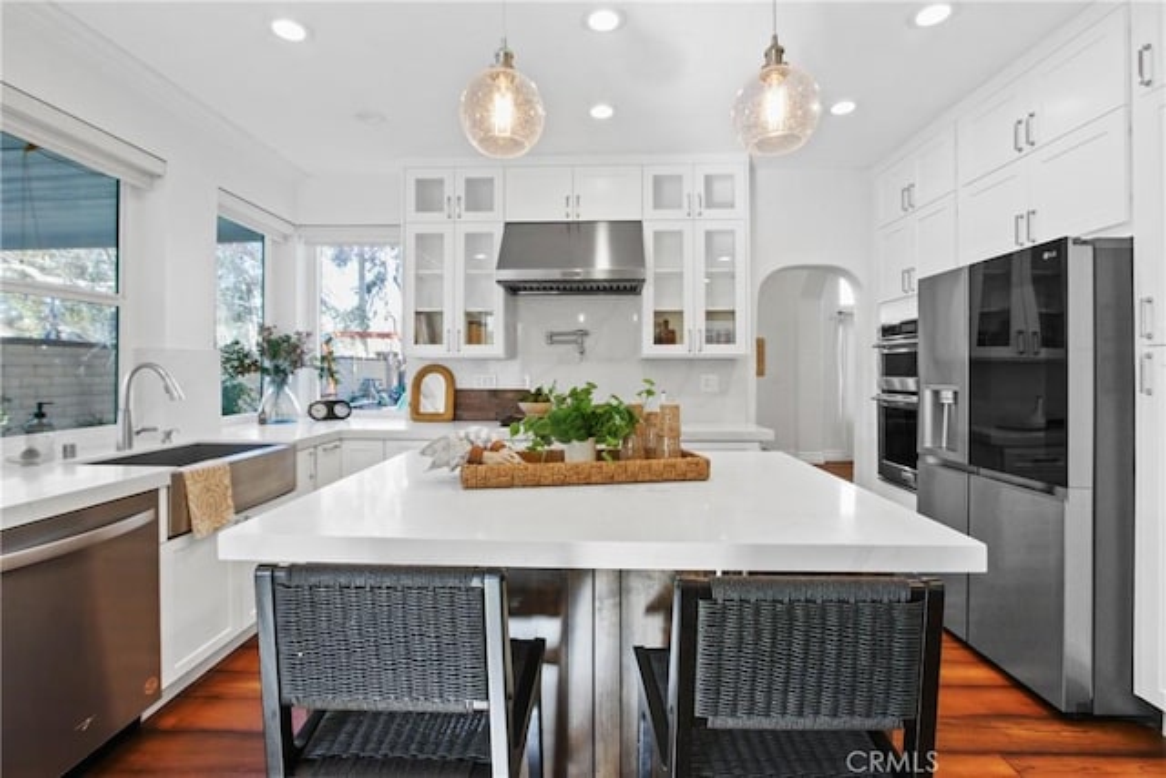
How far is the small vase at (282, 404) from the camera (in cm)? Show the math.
Edges: (273, 378), (273, 424)
True size ≈ 29.6 cm
Apparent size = 424 - 378 = 46 px
Focal length ≈ 610 px
Depth = focal length · true size / apparent size = 610 · 29.6 / 46 = 392.5 cm
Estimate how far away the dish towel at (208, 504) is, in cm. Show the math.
Edges: (205, 464), (214, 533)
True size ≈ 26.0 cm
Apparent size = √((214 - 205)² + (533 - 464)²) = 70 px
Depth = focal length · true size / apparent size = 610 · 26.0 / 70 = 226.6 cm
